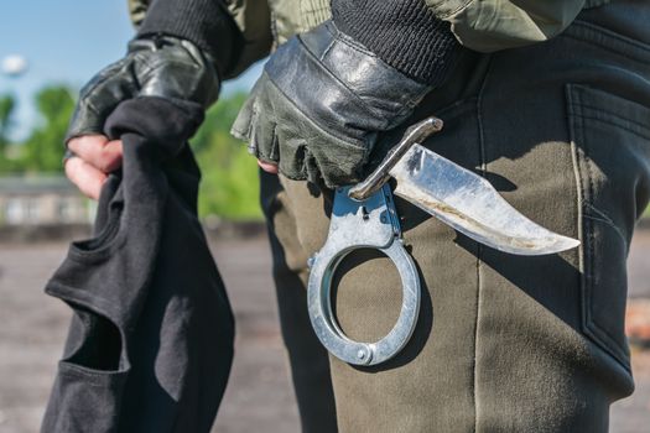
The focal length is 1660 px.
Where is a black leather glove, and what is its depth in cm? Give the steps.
Position in the image: (323, 105)
Endpoints: (239, 137), (405, 76)
Size in pixels = √((405 - 239)² + (137 - 76)²) = 177 px
Physical size ≈ 12.4 cm
Depth = focal length × physical size / size in pixels = 1660 × 12.4 / 177 = 116.3 cm
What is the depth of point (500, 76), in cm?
116.6
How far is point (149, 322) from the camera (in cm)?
136.2
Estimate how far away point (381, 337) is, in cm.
118.0
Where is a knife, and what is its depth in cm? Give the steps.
Position in the image: (457, 197)
Endpoints: (385, 157), (568, 249)
Size in pixels = √((568 - 385)² + (249 - 157)²) = 205 px
Physical size ≈ 14.1 cm
Depth = focal length × physical size / size in pixels = 1660 × 14.1 / 205 = 114.2 cm
